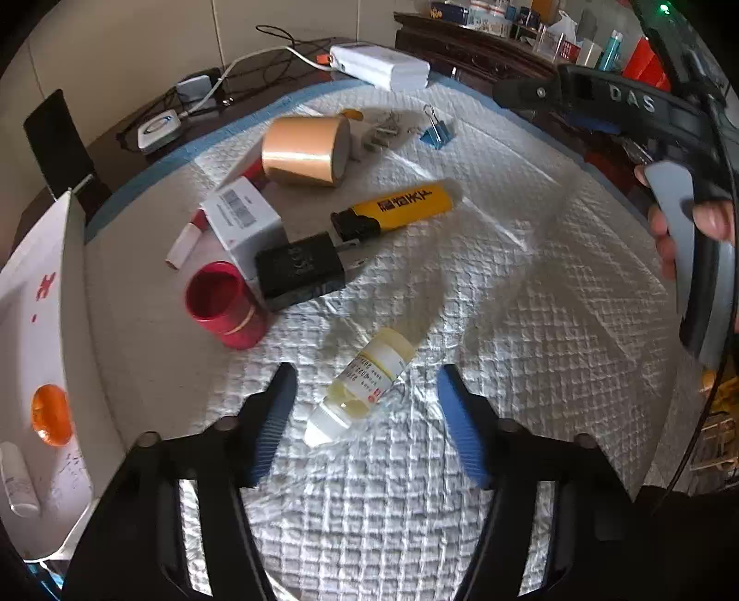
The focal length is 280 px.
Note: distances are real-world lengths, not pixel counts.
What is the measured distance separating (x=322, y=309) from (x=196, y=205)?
13.6 centimetres

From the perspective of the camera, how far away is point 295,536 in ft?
0.309

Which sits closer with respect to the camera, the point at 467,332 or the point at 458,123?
the point at 467,332

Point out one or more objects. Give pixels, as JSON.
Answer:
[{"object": "white box", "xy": [42, 324]}]

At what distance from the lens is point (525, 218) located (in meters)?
0.185

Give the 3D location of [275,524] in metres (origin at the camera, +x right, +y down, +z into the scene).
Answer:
(-0.041, 0.101, 0.096)

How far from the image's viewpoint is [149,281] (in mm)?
150

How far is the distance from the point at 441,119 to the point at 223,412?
0.315 m

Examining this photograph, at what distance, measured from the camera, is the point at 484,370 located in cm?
13.2

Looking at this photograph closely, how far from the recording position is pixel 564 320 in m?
0.146

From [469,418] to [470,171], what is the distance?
0.199 m

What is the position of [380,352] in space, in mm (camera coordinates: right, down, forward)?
(6, 21, 121)

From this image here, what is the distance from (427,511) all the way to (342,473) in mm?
44

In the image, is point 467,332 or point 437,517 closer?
point 437,517

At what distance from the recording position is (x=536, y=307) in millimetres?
149

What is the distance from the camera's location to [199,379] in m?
0.126

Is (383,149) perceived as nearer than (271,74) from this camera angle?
Yes

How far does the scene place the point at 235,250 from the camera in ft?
0.422
